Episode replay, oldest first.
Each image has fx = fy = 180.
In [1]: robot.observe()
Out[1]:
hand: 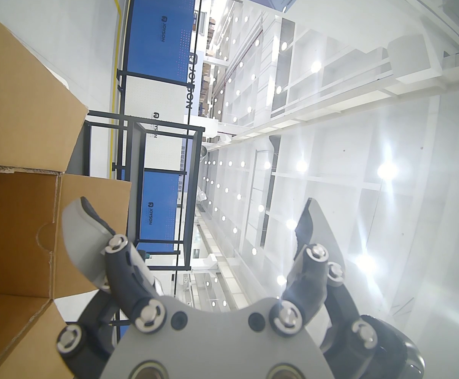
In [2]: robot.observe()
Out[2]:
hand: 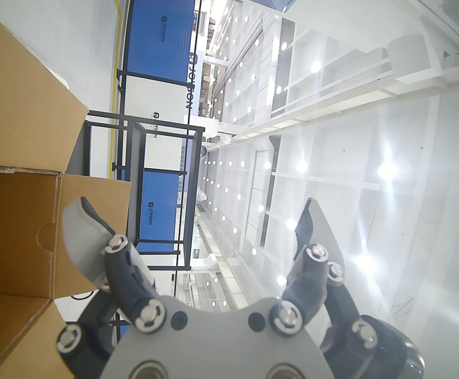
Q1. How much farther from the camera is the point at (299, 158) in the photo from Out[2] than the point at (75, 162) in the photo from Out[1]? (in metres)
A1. 3.64 meters.

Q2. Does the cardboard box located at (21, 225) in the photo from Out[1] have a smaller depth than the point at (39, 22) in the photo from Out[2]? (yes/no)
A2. Yes.

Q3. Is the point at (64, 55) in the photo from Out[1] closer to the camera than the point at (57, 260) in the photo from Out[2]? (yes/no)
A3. No.

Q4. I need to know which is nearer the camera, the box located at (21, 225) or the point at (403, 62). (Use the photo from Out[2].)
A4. The box located at (21, 225).

